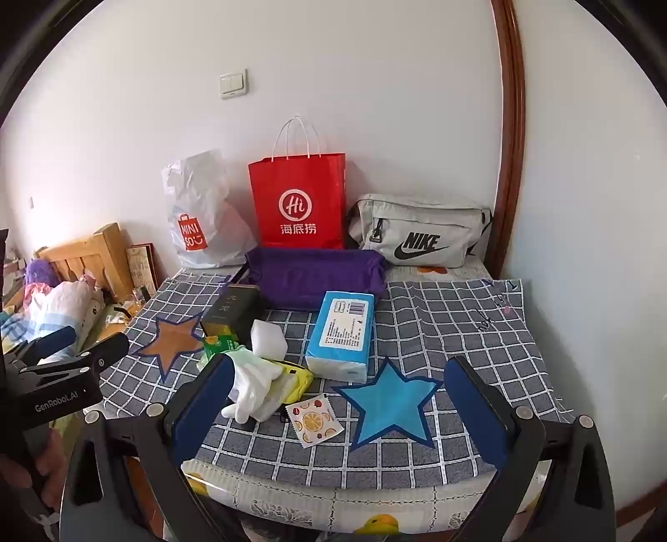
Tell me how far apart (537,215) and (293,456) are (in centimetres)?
75.3

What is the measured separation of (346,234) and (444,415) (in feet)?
1.713

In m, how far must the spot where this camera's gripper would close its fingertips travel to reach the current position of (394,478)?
0.242

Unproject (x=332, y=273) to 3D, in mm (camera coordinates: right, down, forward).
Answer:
(-16, -25, 627)

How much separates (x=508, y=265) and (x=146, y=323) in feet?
3.358

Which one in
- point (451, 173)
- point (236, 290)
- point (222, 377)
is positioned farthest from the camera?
point (451, 173)

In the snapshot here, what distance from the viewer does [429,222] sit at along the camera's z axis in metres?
0.601

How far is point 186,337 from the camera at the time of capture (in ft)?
1.478

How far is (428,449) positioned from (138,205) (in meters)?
1.143

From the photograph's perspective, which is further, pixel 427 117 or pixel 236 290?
pixel 427 117

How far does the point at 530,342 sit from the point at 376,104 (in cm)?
68.3

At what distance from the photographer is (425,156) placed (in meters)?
0.634

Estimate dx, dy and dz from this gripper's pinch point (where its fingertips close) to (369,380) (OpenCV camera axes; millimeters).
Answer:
(46, 112, 248)

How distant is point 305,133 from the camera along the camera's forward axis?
0.619m

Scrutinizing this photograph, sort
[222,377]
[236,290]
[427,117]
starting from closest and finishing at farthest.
1. [222,377]
2. [236,290]
3. [427,117]

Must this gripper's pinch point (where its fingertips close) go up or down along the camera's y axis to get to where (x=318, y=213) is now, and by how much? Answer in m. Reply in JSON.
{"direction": "up", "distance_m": 0.212}

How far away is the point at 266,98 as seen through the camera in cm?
56.0

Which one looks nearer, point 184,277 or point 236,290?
point 236,290

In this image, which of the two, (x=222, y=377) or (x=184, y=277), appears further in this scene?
(x=184, y=277)

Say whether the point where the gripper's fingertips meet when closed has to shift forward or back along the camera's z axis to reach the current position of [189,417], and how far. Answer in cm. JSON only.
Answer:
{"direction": "back", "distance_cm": 6.3}

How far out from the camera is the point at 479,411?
0.248ft

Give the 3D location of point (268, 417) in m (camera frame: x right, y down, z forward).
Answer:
(-0.094, 0.178, 0.301)

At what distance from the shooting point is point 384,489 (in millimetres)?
235

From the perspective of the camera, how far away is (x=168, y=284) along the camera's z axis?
60.2 cm

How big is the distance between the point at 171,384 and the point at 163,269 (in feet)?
2.446

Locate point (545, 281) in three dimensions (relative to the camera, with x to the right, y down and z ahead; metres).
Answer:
(0.527, -0.006, 0.500)

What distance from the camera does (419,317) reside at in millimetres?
483
